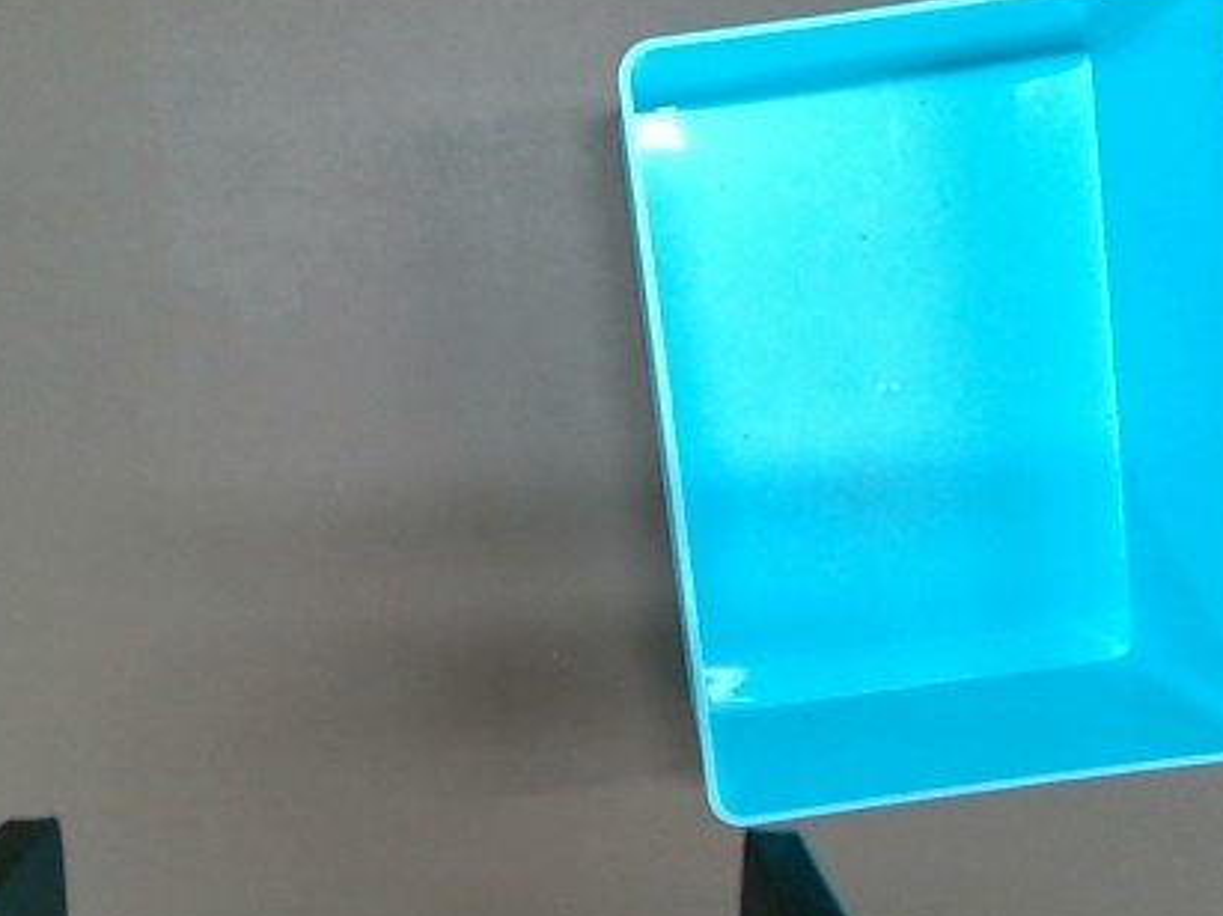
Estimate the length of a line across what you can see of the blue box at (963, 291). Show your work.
Real span ≈ 31.8 cm
Edge pixels: (928, 1), (1024, 784)
Span in pixels = √((1024 − 928)² + (784 − 1)²) = 789 px
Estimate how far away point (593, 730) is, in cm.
57.6
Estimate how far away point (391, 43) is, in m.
0.533
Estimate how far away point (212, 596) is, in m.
0.569
